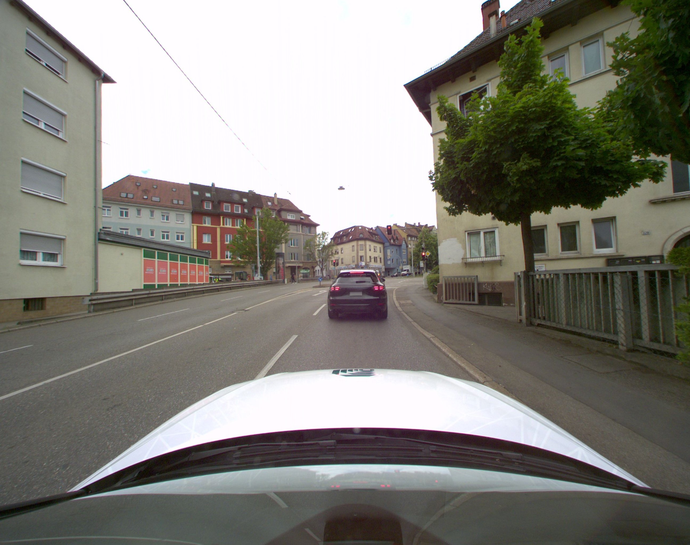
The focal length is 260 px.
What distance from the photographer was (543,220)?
9167 mm

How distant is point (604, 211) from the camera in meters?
8.29

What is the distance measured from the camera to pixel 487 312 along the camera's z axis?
8261 millimetres

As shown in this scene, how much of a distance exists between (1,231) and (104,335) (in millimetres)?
7553

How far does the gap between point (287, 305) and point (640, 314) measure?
1104cm

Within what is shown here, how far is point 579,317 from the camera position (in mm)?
4588

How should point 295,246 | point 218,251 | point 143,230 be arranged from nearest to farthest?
point 143,230, point 218,251, point 295,246

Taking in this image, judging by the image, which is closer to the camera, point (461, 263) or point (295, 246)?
point (461, 263)

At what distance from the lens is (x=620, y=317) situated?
12.2ft

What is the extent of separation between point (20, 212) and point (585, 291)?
18323 mm

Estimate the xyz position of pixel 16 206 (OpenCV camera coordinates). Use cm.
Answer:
(-1309, -250, 1012)

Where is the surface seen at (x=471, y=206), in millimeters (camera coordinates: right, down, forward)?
(2999, -1562, 6360)

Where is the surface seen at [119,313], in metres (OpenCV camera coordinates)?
(-10.25, 1.87, 11.48)

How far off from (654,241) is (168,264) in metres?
24.7

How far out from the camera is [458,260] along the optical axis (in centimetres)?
1071

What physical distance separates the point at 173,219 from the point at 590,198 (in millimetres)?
56114

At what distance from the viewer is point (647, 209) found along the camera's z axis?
25.4 feet

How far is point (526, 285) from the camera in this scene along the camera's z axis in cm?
572

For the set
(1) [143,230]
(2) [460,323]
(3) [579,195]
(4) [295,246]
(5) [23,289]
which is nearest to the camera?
(3) [579,195]

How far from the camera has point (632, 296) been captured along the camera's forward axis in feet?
12.1

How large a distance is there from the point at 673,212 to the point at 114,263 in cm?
2357

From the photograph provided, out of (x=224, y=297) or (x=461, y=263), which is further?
(x=224, y=297)

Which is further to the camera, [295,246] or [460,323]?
[295,246]
